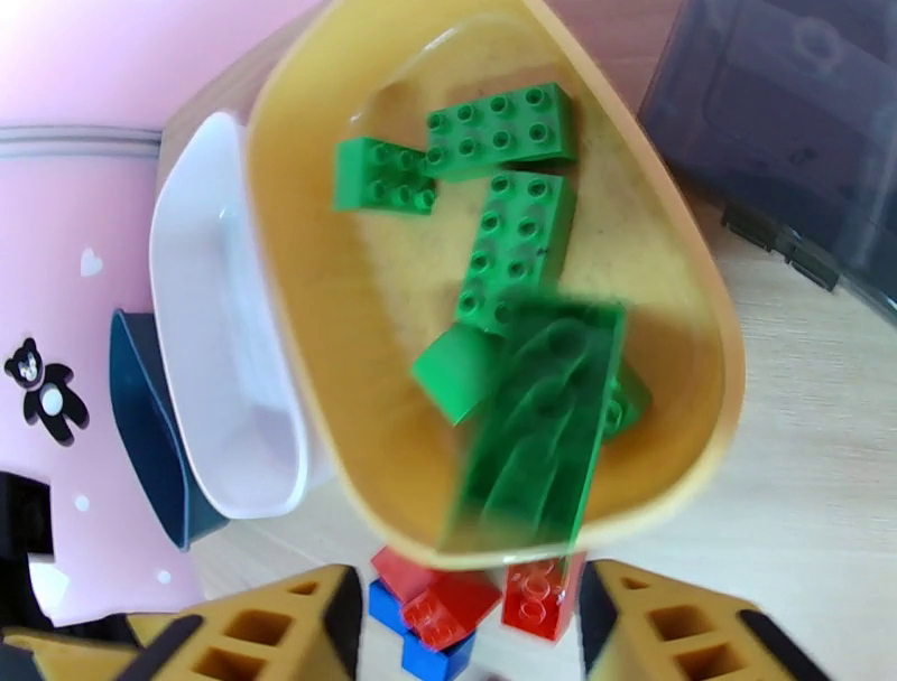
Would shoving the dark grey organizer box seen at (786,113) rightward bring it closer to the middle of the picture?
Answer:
No.
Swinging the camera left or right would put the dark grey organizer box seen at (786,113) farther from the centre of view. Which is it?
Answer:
Left.
